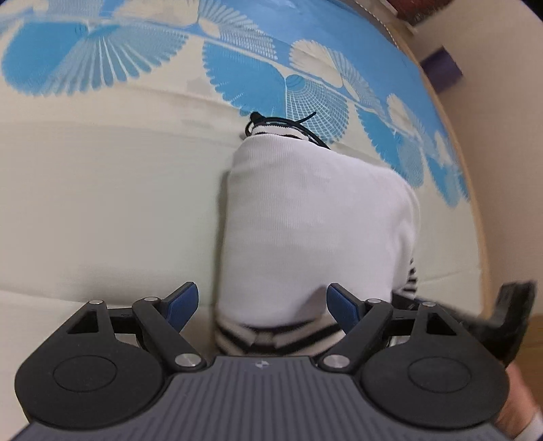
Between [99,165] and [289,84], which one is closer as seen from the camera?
[99,165]

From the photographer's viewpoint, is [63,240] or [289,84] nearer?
[63,240]

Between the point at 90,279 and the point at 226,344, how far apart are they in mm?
101

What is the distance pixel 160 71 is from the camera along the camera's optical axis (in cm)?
19.9

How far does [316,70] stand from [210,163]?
0.907 feet

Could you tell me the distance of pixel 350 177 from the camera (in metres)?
0.180

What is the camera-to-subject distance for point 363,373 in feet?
0.174

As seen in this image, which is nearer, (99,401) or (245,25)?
(99,401)

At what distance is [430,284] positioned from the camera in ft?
1.264

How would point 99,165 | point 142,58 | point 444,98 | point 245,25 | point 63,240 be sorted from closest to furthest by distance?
1. point 63,240
2. point 99,165
3. point 142,58
4. point 245,25
5. point 444,98

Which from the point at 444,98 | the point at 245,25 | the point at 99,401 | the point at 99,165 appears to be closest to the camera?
the point at 99,401

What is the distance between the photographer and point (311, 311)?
5.95 inches

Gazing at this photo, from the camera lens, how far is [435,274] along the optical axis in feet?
1.326

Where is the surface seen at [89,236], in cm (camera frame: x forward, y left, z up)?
(13.9, 11.9, -0.7)

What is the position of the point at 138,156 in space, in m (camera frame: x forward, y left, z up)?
(0.169, 0.098, 0.054)

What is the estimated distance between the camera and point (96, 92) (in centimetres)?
15.8

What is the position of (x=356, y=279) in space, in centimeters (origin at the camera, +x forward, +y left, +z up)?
(16.2, -6.2, -3.6)

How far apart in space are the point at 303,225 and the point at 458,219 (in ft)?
2.134

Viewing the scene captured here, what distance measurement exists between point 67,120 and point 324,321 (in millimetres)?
247

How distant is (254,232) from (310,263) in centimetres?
4.1

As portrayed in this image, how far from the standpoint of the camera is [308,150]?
0.565ft

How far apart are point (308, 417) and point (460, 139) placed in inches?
54.35

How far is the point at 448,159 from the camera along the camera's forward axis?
637 mm
